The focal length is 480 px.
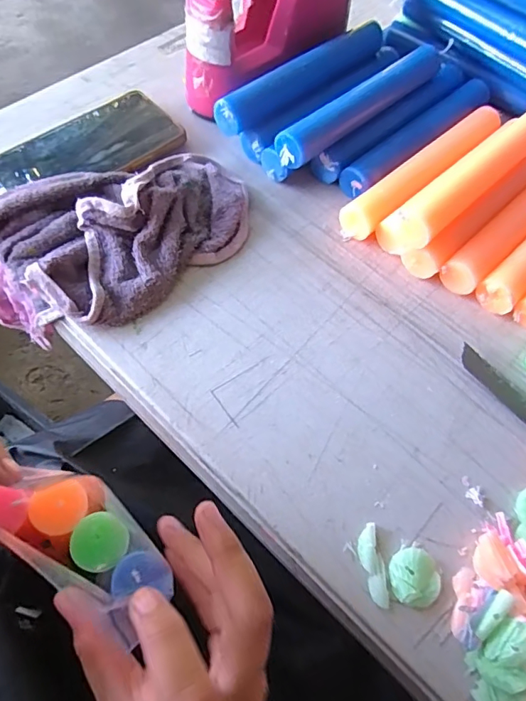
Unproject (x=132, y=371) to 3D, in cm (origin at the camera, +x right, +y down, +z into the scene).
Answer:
(-8.8, 1.4, 32.5)

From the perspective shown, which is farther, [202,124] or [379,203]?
[202,124]

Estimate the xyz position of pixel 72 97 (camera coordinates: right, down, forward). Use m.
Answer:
(-0.181, -0.241, 0.458)

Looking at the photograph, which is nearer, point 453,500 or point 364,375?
point 453,500

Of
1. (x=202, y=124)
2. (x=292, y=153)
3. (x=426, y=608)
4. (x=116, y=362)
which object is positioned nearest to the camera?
(x=426, y=608)

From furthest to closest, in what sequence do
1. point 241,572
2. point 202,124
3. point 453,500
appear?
point 202,124 → point 453,500 → point 241,572

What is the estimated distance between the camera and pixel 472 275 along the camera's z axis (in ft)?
1.165

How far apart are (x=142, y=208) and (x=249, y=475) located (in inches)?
7.85

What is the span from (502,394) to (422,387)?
0.177 feet

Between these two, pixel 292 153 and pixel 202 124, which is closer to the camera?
pixel 292 153

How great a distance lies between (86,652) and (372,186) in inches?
14.31

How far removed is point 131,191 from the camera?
1.095ft

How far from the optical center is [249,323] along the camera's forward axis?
34.5 centimetres

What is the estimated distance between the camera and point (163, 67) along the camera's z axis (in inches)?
18.72

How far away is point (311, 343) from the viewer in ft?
1.119

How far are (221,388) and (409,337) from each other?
0.142 m

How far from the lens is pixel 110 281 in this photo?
338 millimetres

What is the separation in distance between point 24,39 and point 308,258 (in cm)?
187.3

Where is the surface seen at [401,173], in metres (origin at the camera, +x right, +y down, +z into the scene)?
(0.115, -0.146, 0.397)

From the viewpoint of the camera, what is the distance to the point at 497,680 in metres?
0.248

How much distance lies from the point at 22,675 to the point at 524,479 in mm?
303

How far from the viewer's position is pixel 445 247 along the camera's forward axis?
0.362m

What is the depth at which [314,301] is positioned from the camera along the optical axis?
359 millimetres
